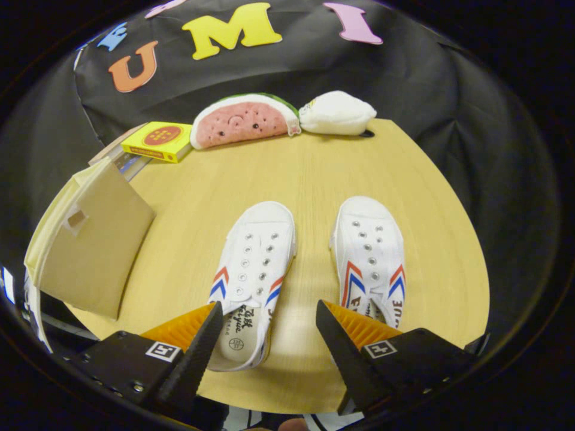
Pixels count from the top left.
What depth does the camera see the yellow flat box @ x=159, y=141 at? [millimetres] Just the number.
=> 469
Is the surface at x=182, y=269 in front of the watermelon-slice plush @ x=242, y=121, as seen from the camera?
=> Yes.
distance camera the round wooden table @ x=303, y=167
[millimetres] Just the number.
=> 378
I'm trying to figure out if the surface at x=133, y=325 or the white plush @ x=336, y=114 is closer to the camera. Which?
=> surface at x=133, y=325
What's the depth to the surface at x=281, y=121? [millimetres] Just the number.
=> 442
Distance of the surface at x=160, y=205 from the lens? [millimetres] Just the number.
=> 355
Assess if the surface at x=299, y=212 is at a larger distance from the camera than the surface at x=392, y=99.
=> No.
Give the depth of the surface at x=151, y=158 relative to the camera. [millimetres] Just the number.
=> 543
